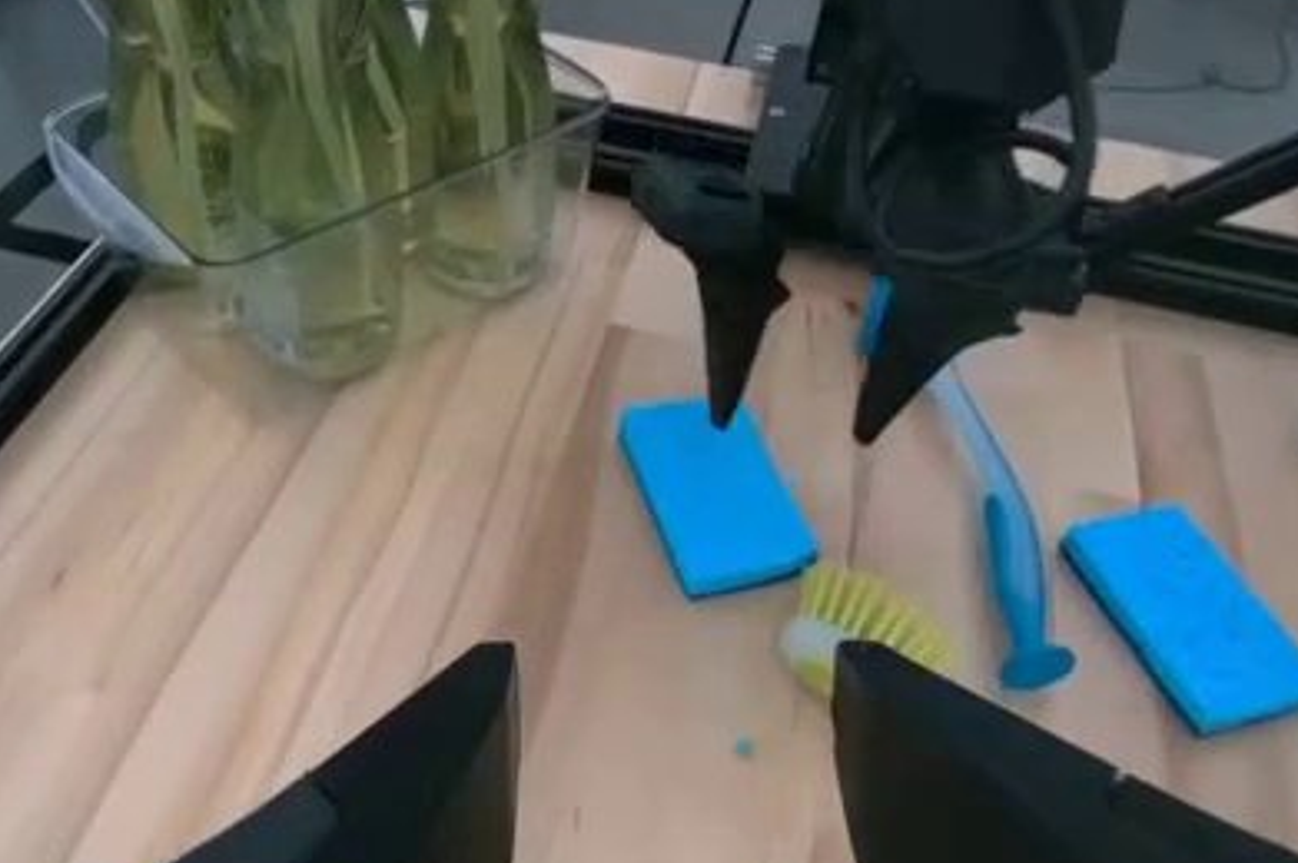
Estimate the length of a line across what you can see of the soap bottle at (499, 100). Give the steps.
True size ≈ 6.3 cm
Opposite edges: (425, 101), (554, 100)
Apparent size = √((554 - 425)² + (101 - 100)²) = 129 px
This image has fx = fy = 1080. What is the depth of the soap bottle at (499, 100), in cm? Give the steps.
Depth = focal length × true size / apparent size = 1080 × 6.3 / 129 = 52.7 cm
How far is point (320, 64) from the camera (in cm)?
43.5
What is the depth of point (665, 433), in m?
0.51
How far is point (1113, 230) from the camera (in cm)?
59.7
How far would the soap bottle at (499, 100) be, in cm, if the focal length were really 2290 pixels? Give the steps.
Depth = focal length × true size / apparent size = 2290 × 6.3 / 129 = 111.8 cm
